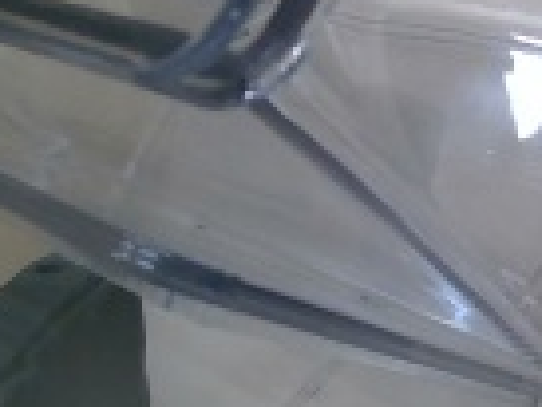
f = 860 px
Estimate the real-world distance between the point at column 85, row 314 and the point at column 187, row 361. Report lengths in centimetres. About 25 centimetres.
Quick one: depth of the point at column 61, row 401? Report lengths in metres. About 0.08 metres.
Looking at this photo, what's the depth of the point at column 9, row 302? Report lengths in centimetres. About 8 centimetres.
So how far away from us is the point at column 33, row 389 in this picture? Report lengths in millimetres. About 76 millimetres.
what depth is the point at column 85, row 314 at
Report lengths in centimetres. About 8 centimetres.
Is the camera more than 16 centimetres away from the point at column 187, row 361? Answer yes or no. Yes.
